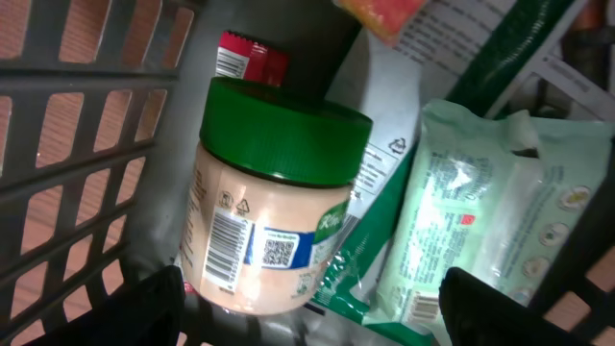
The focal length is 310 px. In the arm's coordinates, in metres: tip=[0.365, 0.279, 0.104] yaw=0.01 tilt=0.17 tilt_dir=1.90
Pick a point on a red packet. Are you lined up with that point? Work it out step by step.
Red packet: at (248, 61)
Going straight down, the gripper lands at: (310, 249)
Offset right in the picture: about -0.033 m
Offset up in the picture: about 0.067 m
Picture right, in the arm's axes = (cos(yaw), sin(yaw)) = (cos(0.01), sin(0.01)) = (1.000, 0.010)
Picture up, in the arm's axes = (-sin(yaw), cos(yaw)) = (-0.010, 1.000)
Move = offset right * picture right + offset up * picture up = -0.033 * (1.000, 0.010) + 0.067 * (-0.010, 1.000) = (-0.034, 0.067) m
New position = tip + move = (0.365, 0.279) + (-0.034, 0.067) = (0.331, 0.346) m
Length of the move = sqrt((-0.034)^2 + 0.067^2) = 0.075 m
Lined up (within 0.02 m)? 0.075 >= 0.02, so no
